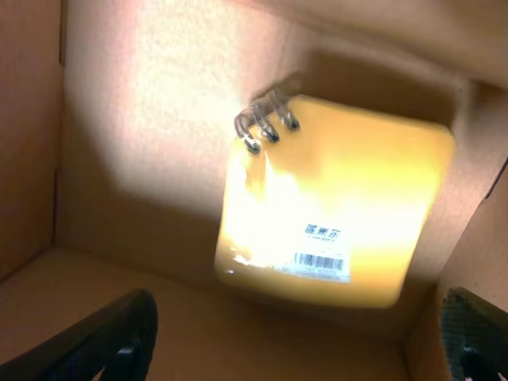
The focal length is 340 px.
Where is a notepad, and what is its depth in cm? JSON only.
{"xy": [336, 216], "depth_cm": 13.1}
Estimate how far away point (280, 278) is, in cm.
14.6
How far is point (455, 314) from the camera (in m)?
0.09
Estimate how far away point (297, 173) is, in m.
0.13
